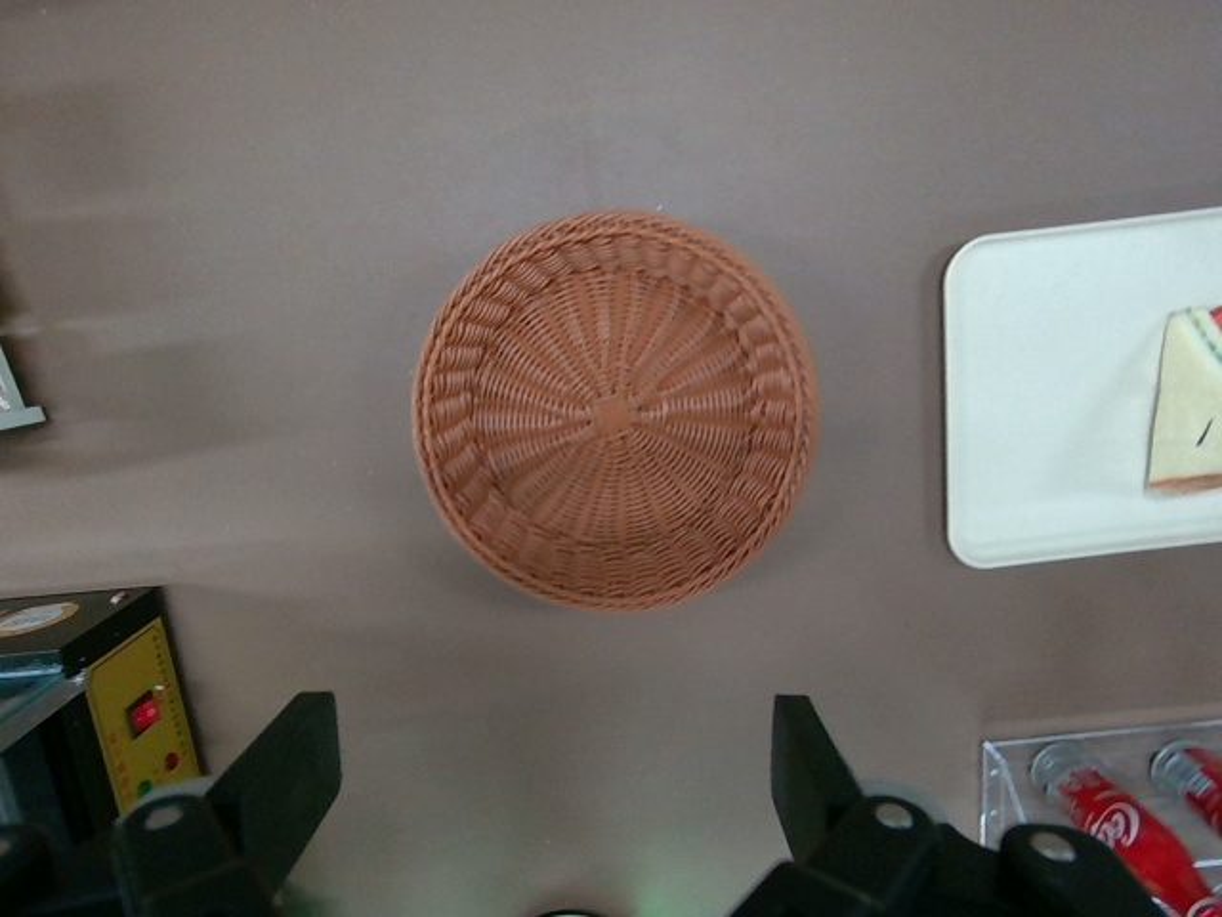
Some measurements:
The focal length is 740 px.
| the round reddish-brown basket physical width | 288 mm. |
